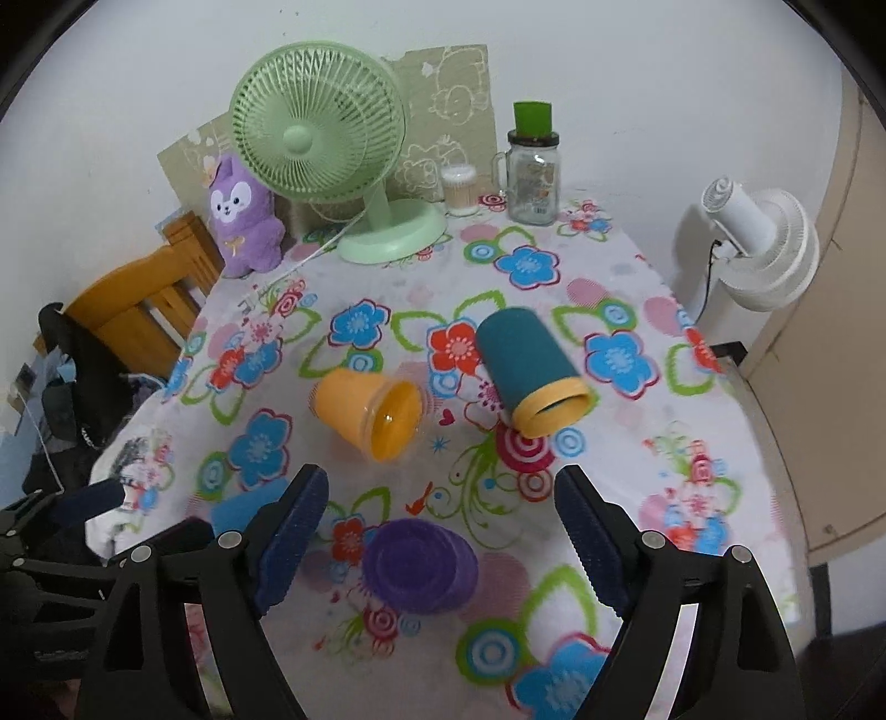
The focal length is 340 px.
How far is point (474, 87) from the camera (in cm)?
38.8
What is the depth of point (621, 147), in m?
0.46
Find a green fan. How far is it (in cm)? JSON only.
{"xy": [318, 113], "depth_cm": 24.3}
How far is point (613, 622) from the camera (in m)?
0.18
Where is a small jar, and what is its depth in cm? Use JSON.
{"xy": [459, 178], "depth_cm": 45.4}
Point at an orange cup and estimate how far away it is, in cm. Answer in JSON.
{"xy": [346, 393], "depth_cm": 25.5}
